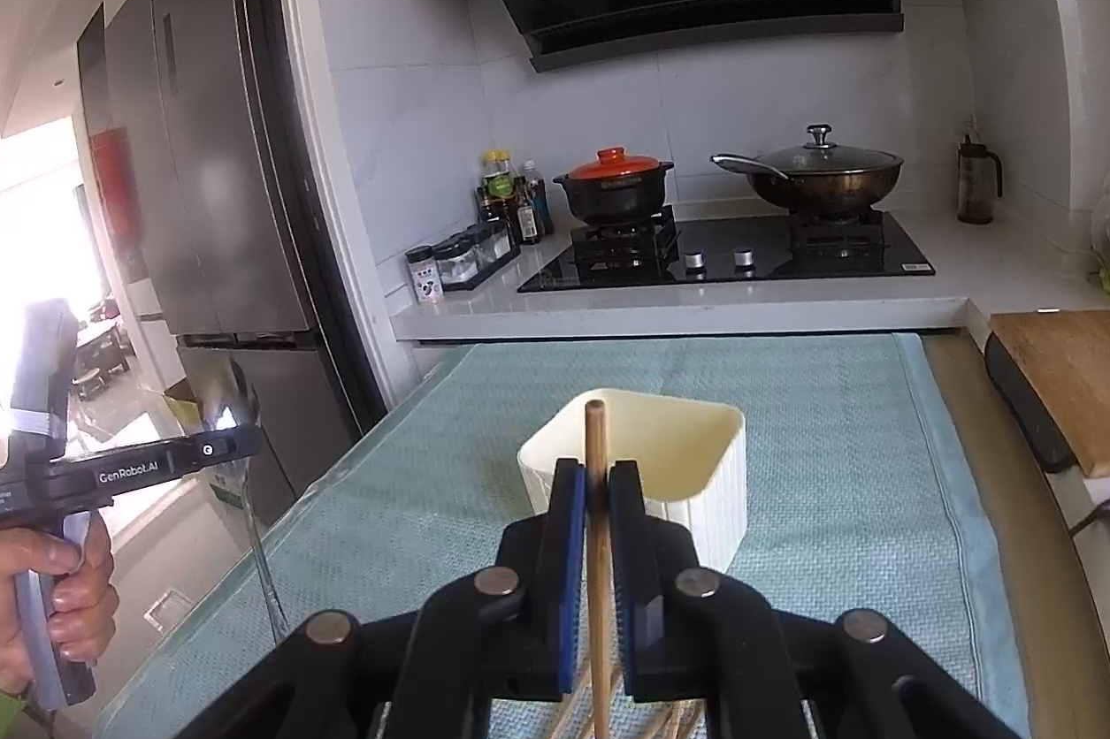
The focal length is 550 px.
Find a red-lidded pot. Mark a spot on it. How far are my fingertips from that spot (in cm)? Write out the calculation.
Where the fingertips would meet: pixel (598, 479), depth ≈ 12.9 cm
Red-lidded pot: pixel (618, 186), depth ≈ 104.8 cm
Ahead = object depth - fingertip depth = 104.8 - 12.9 = 91.9 cm
Right of the fingertips ≈ 4.7 cm
Down from the fingertips ≈ -31.6 cm
Straight-line distance = √(ahead² + right² + down²) = √(91.9² + 4.7² + (-31.6)²) = 97.3 cm
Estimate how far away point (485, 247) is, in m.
1.204
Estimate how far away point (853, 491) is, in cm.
48.3
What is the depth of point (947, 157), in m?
1.070
